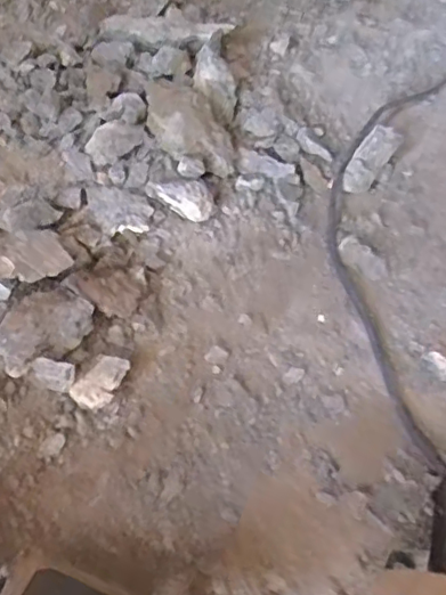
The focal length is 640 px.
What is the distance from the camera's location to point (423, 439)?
24.73 inches

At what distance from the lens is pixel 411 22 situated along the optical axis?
0.974 metres

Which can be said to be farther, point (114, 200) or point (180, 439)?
point (114, 200)

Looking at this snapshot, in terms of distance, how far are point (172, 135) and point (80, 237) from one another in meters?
0.167

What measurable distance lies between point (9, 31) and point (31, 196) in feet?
1.105

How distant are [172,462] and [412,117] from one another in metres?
0.579

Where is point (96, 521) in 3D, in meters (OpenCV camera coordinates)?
(-0.105, 0.181, 0.549)

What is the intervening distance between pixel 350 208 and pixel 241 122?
0.174m

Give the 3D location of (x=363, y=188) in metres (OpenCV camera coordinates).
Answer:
(0.164, -0.129, 0.764)

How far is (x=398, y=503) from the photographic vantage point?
58.9 centimetres

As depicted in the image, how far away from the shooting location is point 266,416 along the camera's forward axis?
24.29 inches

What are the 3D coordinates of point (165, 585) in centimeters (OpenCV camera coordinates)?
(-4.6, 22.2, 53.5)

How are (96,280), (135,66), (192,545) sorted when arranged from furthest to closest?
(135,66) → (96,280) → (192,545)

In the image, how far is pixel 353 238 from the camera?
0.717 meters

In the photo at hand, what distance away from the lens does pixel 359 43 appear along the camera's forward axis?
3.054ft

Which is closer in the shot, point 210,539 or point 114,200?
point 210,539

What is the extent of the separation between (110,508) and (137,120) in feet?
1.457

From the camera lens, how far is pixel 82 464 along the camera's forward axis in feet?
1.892

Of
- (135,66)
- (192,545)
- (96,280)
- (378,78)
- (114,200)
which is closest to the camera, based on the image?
(192,545)

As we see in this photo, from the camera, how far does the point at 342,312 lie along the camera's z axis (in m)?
0.681

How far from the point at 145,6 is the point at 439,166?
464 mm

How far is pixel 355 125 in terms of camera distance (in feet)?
2.773

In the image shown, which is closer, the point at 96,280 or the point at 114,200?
the point at 96,280
